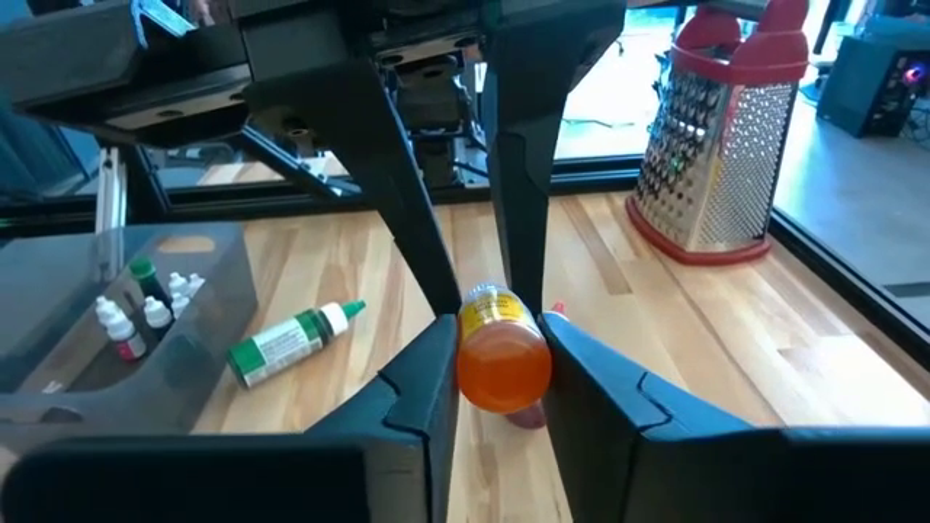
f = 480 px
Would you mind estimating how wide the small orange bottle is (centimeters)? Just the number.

1.7

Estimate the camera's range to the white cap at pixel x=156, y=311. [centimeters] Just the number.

40.1

